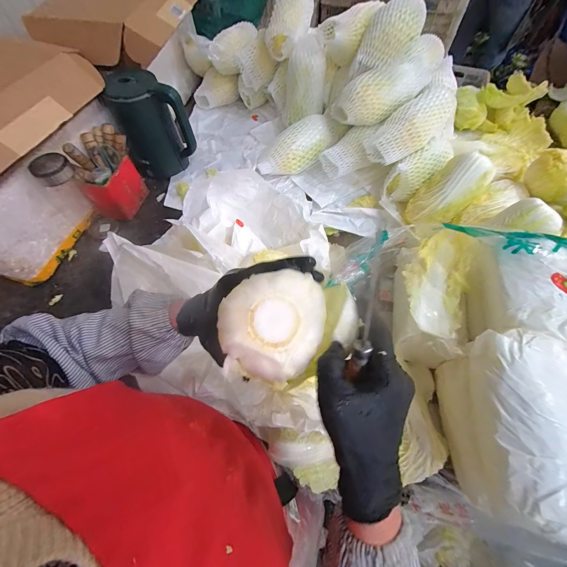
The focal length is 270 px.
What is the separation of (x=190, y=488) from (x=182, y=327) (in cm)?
16.0

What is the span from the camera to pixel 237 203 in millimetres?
655

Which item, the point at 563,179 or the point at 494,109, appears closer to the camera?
the point at 563,179

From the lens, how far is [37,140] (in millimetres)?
520

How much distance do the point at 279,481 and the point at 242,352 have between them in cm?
29.1

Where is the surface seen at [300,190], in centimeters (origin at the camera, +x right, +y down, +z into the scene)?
(4.7, -26.3, 75.3)

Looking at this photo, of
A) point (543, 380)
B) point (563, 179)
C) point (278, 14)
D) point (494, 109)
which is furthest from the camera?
point (494, 109)

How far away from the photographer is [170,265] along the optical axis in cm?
48.1

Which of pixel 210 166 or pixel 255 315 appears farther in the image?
pixel 210 166

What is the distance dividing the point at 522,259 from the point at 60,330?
0.626 metres

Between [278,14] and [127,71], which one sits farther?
[278,14]

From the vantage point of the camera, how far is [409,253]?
1.728 feet

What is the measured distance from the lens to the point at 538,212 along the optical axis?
0.477m

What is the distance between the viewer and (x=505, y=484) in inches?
11.53

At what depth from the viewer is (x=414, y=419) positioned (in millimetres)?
434

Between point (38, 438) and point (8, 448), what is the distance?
0.014 m

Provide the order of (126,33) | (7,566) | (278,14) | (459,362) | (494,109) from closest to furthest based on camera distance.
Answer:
(7,566)
(459,362)
(126,33)
(278,14)
(494,109)

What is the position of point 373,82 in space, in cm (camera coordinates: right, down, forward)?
(22.1, -49.3, 65.0)

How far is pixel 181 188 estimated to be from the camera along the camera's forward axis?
2.427 ft

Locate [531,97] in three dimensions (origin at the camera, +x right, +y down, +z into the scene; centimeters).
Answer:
(72.7, -54.7, 77.9)

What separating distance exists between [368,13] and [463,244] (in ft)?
2.105

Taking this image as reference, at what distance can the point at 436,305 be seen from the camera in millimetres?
442

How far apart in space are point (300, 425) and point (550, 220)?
569 millimetres
